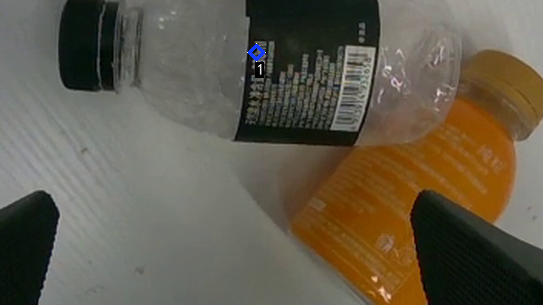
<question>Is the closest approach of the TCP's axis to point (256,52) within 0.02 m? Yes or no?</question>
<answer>Yes.</answer>
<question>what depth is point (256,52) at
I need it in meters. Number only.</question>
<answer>0.187</answer>
